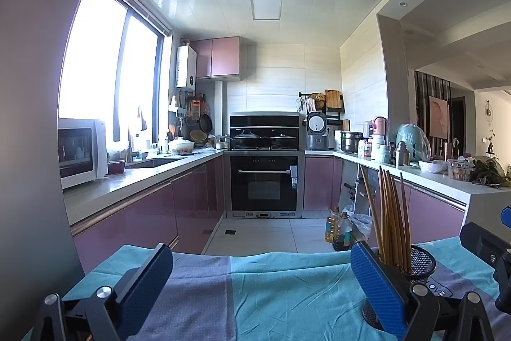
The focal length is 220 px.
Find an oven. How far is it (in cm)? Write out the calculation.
Pixel: (265, 185)
Edges: (225, 183), (303, 184)
Apparent span = sqrt((303 - 225)^2 + (184 - 183)^2) = 78 px
True span ≈ 83.4 cm
Distance = focal length * true span / apparent span = 220 * 83.4 / 78 = 235.2 cm
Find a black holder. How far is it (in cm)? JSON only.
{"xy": [423, 263], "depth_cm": 21.7}
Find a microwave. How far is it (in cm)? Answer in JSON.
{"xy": [81, 138], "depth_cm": 57.3}
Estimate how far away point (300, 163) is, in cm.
230.3
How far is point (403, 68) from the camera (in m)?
1.481
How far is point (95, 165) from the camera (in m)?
0.657
